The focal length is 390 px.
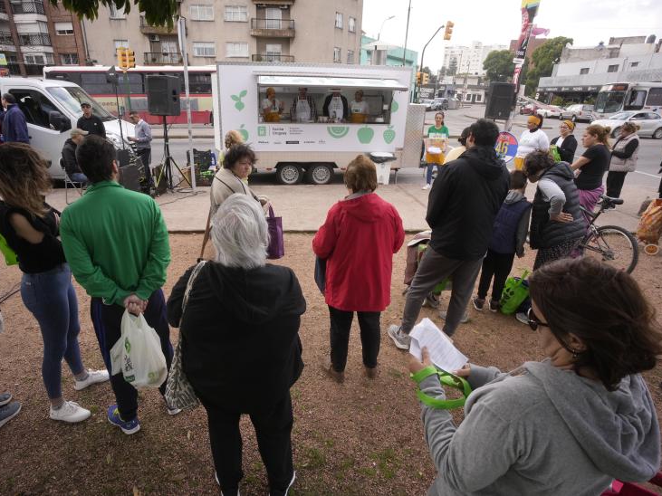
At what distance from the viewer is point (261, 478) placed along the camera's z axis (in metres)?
2.33

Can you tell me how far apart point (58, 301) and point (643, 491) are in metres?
3.02

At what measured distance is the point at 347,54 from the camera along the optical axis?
36633 millimetres

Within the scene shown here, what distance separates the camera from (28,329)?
364 centimetres

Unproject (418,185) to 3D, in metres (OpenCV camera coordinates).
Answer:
(2.32, -1.68, 10.40)

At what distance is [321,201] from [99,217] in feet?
20.9

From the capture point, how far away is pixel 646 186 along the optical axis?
34.5ft

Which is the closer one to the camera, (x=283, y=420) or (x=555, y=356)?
(x=555, y=356)

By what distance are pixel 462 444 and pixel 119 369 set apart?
1974mm

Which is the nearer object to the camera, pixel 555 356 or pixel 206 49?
pixel 555 356

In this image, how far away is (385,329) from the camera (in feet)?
13.0

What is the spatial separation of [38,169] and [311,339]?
2551 mm

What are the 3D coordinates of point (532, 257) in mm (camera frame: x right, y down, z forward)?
(2958, 140, 5841)

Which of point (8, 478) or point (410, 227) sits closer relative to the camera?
point (8, 478)

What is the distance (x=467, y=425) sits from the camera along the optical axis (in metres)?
1.09

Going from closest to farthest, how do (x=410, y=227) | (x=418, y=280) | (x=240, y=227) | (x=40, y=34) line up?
(x=240, y=227) → (x=418, y=280) → (x=410, y=227) → (x=40, y=34)

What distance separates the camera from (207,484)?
2270mm

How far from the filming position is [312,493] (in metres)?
2.27

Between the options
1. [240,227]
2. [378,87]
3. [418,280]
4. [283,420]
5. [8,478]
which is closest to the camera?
[240,227]

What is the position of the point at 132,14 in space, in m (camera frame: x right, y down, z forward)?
(-16.32, -19.16, 31.02)

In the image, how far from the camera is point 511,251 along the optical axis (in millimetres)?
3884

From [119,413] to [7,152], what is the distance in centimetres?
174

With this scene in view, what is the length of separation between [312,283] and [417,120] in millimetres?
7033
